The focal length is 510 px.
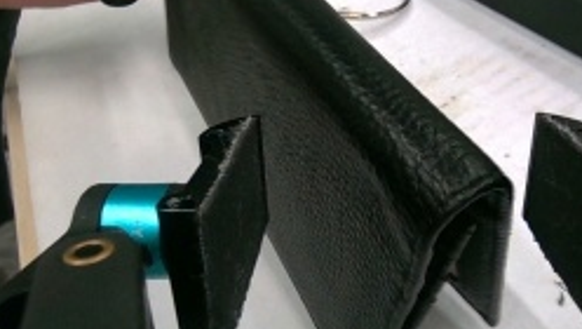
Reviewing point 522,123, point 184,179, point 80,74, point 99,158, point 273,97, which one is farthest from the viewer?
point 80,74

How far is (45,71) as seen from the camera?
0.36 meters

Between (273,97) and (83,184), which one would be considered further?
(83,184)

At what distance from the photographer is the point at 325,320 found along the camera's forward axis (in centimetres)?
16.6

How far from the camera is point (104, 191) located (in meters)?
0.09

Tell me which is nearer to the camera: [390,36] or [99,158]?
[99,158]

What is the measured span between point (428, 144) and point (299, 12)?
0.201 feet

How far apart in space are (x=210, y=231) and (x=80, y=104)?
0.891 ft

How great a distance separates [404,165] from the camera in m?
0.10

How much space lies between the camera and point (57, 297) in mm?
65

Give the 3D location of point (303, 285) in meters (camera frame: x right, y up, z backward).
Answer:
(0.005, -0.042, -0.177)

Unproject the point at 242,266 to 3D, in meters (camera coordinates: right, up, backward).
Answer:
(-0.009, -0.019, -0.096)

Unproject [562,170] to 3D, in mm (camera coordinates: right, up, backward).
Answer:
(50, -1, -89)

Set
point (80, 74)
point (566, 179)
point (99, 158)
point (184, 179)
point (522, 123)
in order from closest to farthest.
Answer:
point (566, 179) < point (522, 123) < point (184, 179) < point (99, 158) < point (80, 74)

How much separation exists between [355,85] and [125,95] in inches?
9.37

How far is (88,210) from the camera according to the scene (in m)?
0.09

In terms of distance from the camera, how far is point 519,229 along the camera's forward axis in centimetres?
18.8

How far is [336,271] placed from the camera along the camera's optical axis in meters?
0.14

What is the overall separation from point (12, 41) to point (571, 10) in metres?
0.36

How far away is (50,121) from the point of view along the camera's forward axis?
12.51 inches

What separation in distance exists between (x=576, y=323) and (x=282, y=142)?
0.372 feet

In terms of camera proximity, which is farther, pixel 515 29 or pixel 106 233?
pixel 515 29

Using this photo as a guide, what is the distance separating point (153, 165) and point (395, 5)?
185 mm
